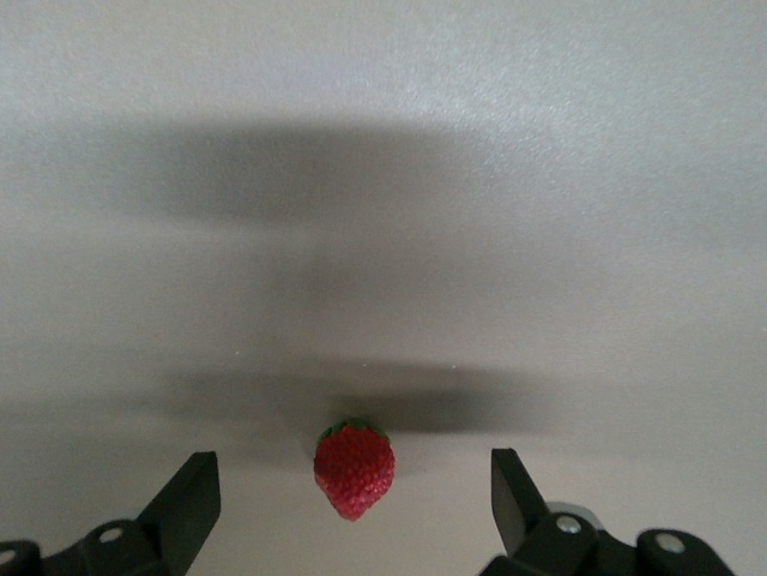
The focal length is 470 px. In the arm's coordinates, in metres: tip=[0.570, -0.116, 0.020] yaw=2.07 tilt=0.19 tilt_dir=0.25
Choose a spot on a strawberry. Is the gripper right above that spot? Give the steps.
Strawberry: pixel (355, 456)
Spot straight below the gripper: (359, 436)
Gap right in the picture ~ -0.001 m
Gap up in the picture ~ -0.005 m
Picture right, in the arm's axes = (cos(yaw), sin(yaw)) = (cos(2.07), sin(2.07)) = (-0.479, 0.878)
Picture up, in the arm's axes = (-sin(yaw), cos(yaw)) = (-0.878, -0.479)
Move = gap right * picture right + gap up * picture up = -0.001 * (-0.479, 0.878) + (-0.005) * (-0.878, -0.479) = (0.005, 0.002) m
Goal = tip + move = (0.570, -0.116) + (0.005, 0.002) = (0.575, -0.114) m
Distance to move = sqrt(0.005**2 + 0.002**2) = 0.005 m
Lined up (within 0.02 m)? 0.005 < 0.02, so yes
